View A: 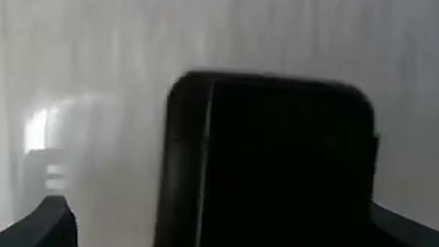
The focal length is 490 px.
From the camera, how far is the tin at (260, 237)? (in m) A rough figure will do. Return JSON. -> {"estimate_m": 0.08}
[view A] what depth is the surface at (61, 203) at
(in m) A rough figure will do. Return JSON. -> {"estimate_m": 0.10}
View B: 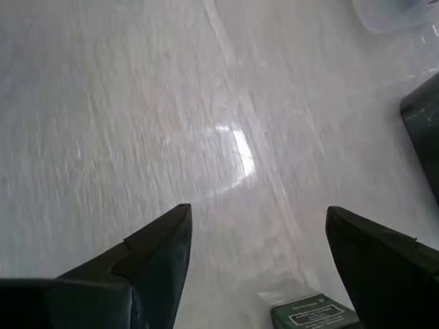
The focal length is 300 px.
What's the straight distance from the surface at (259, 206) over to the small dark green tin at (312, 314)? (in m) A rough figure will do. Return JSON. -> {"estimate_m": 0.11}
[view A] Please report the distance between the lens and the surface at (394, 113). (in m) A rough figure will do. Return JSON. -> {"estimate_m": 0.16}
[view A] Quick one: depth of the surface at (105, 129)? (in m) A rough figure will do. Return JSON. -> {"estimate_m": 0.15}
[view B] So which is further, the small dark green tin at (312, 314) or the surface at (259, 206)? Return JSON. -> {"estimate": "surface at (259, 206)"}
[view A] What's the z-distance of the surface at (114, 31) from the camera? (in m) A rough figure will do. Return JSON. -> {"estimate_m": 0.15}
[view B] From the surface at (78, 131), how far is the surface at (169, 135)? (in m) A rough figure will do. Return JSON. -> {"estimate_m": 0.09}
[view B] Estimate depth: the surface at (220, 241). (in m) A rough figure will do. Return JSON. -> {"estimate_m": 0.29}
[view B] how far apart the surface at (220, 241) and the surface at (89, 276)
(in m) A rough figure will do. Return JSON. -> {"estimate_m": 0.23}
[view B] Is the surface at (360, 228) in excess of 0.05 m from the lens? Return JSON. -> {"estimate": true}
